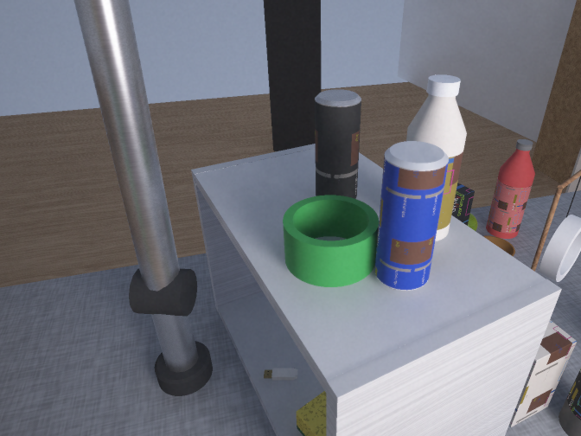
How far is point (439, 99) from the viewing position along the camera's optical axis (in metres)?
0.407

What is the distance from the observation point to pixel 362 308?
39.4 centimetres

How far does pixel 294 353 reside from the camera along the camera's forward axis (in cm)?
67.8

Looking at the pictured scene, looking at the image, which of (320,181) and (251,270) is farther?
(320,181)

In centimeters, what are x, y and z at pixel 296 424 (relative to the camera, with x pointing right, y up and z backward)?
(0.9, -27.2, -57.9)

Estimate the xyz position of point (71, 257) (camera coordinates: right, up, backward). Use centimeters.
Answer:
(-120.2, -21.8, -252.5)

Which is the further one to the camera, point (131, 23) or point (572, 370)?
point (572, 370)

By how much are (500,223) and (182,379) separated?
705 millimetres

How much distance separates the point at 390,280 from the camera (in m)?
0.405

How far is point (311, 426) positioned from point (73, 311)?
0.496m

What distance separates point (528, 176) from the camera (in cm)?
85.1

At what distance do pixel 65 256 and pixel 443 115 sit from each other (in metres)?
2.556

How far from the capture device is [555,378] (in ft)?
1.803

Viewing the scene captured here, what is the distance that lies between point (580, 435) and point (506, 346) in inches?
10.46

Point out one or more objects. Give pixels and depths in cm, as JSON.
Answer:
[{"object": "can", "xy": [337, 142], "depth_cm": 49.5}]

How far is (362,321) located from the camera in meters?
0.381

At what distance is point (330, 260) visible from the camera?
0.403 meters
